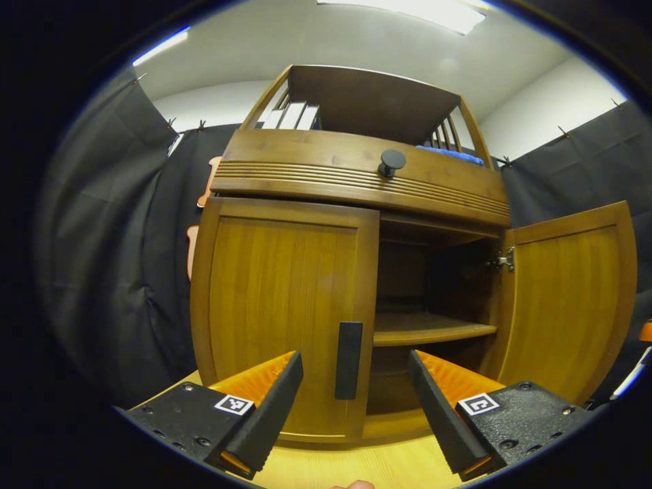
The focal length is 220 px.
In the comparison between the surface at (511, 303) and the surface at (504, 233), the closer to the camera is the surface at (511, 303).
Going straight from the surface at (511, 303) to the surface at (380, 125) covers 807 mm.
In terms of distance to the camera, between the surface at (241, 100) and the surface at (483, 308) the larger belongs to the surface at (241, 100).
